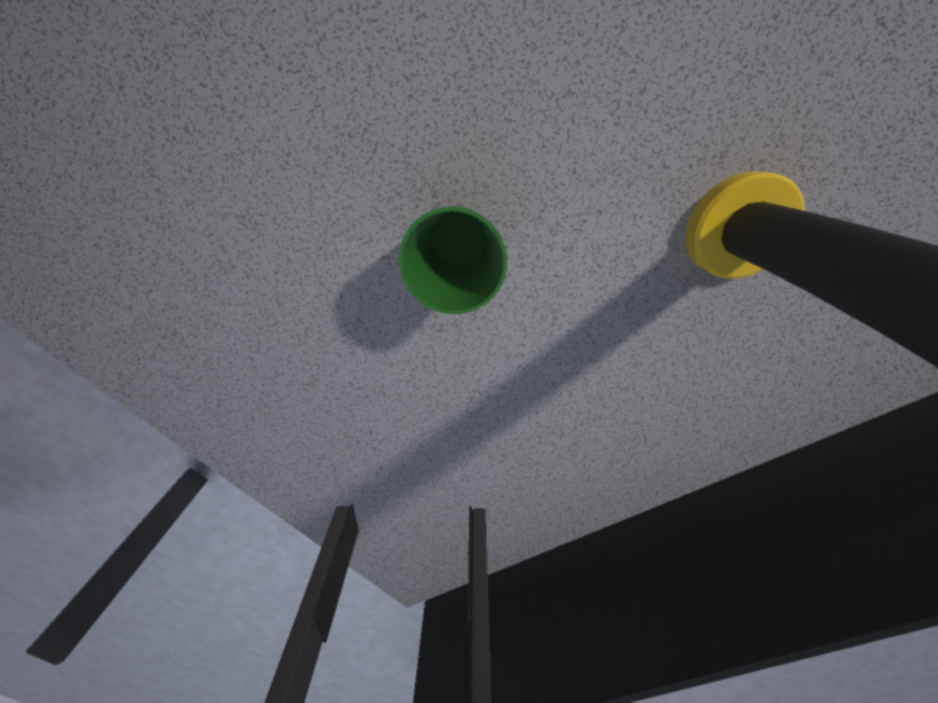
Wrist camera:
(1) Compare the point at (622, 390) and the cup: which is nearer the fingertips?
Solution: cup
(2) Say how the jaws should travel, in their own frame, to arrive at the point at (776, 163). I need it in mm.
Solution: right 273, up 69, forward 298
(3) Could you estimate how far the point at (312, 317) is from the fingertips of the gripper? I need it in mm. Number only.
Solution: 344
